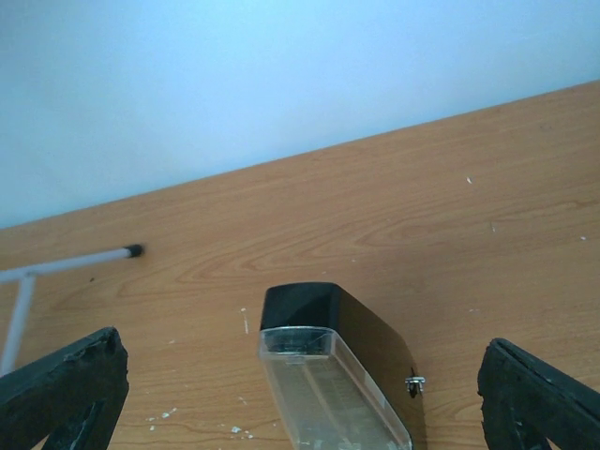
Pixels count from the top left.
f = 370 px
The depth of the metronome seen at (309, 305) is 0.17 m.
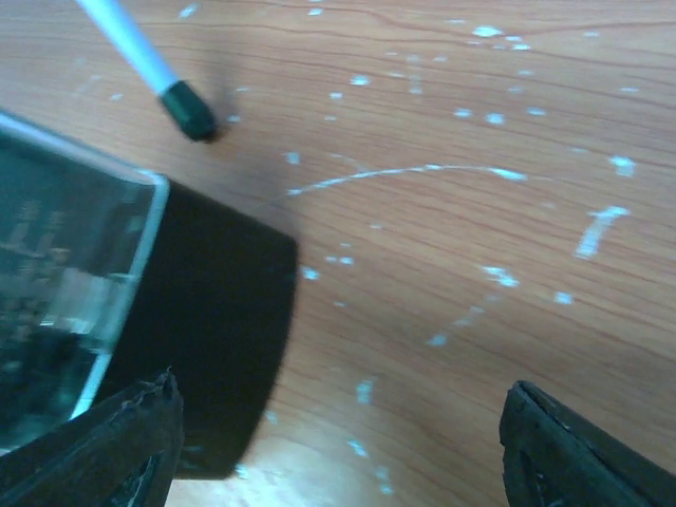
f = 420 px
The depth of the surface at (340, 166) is 0.17 m.
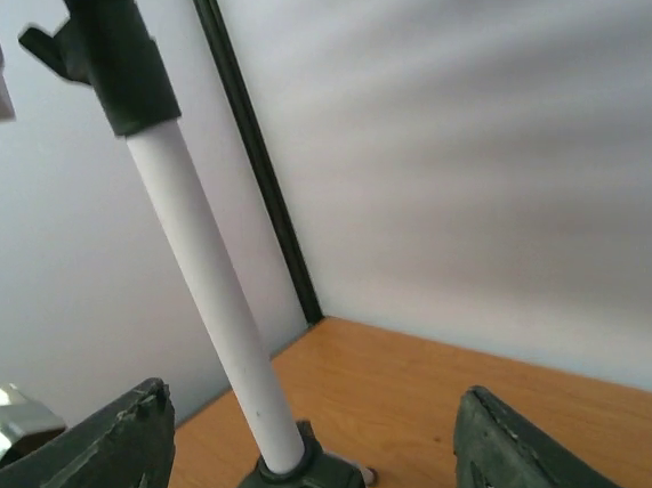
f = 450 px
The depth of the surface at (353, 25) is 0.59 m.
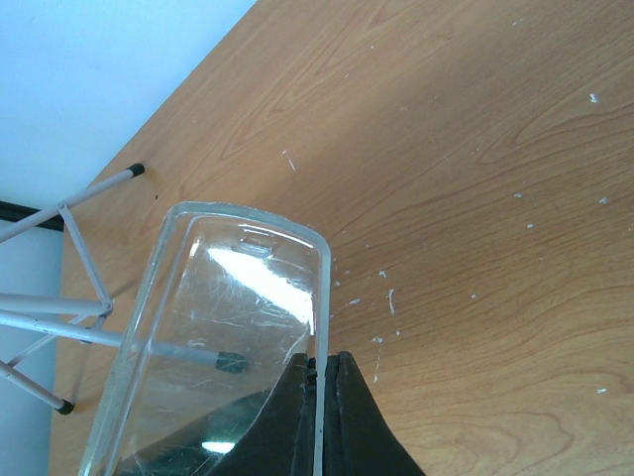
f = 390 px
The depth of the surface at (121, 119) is 0.67 m.
